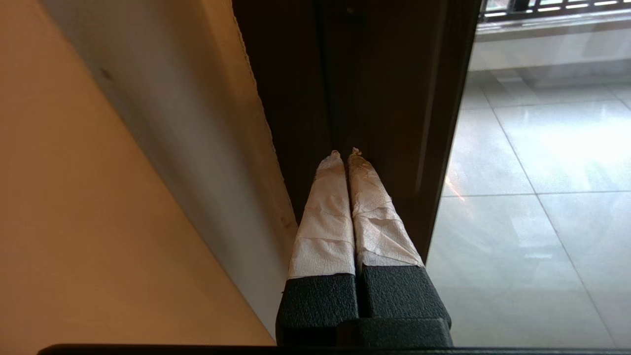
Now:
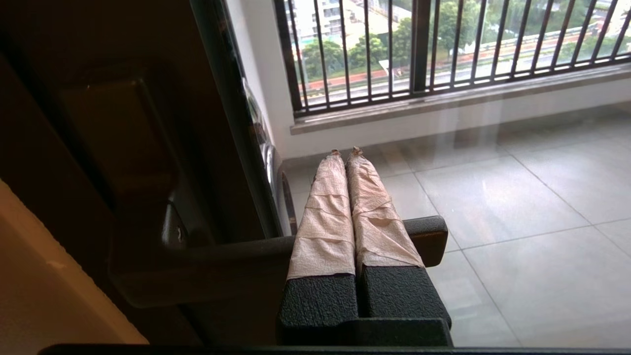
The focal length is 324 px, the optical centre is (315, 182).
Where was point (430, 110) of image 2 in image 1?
[528, 36]
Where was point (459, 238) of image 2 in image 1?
[536, 182]
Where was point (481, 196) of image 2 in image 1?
[571, 141]
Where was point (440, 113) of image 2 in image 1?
[539, 41]
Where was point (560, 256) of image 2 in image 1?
out of view
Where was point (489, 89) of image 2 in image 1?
[612, 13]
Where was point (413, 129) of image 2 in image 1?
[501, 59]
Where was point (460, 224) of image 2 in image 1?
[541, 168]
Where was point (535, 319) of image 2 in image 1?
[614, 276]
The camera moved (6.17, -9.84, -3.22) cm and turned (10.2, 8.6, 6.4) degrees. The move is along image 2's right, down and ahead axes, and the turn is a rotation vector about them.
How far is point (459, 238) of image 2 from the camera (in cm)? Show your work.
Same point in image 1: (536, 182)
Lens distortion: small
Corrected for the turn = (536, 182) rotated by (-10.2, -8.6, -6.4) degrees = (474, 217)
Disparity in y = 217 - 238 = -21 px
Pixels from centre = 217 - 182 = 35 px
Depth = (focal length * move down - pixels from centre * move ahead) / disparity = (324 * (-9.84) - 35 * (-3.22)) / (-21) = (-3188.16 - (-112.7)) / (-21) = -3075.46 / (-21) = 146.5 cm
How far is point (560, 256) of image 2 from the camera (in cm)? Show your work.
Same point in image 1: out of view, so can't triangulate
Depth by eye: about 135.4 cm
